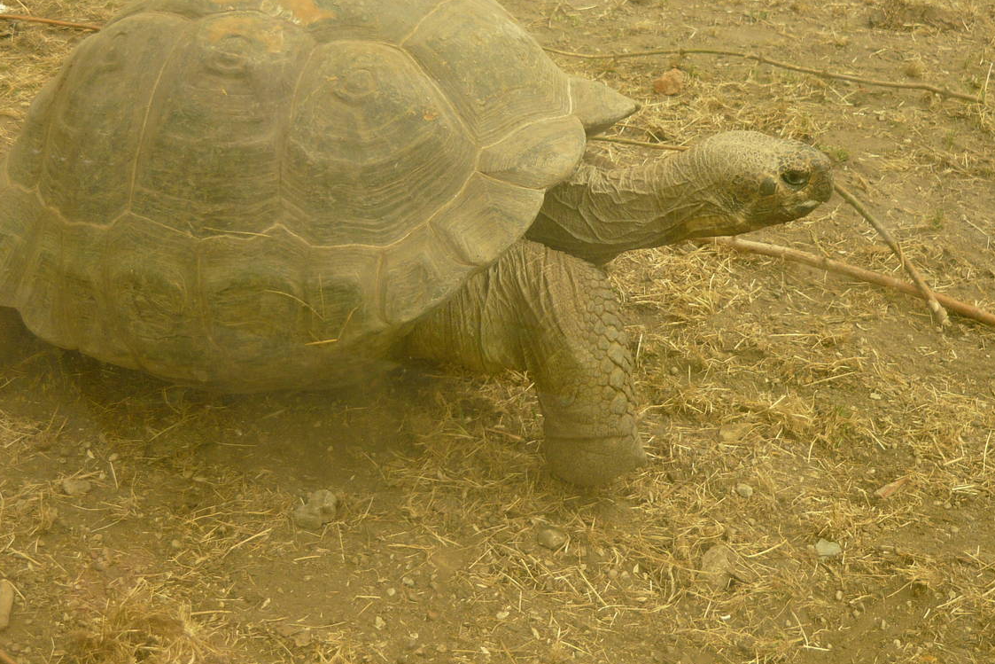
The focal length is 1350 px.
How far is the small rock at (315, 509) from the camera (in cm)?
185.2
